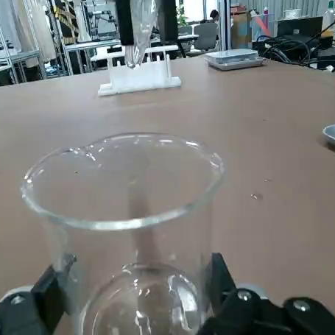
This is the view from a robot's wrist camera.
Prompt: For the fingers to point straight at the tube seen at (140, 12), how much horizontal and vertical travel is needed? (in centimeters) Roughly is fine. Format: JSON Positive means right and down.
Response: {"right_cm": 0, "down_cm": -15}

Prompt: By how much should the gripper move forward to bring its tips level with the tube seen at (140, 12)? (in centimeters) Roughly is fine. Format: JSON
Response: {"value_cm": 6}

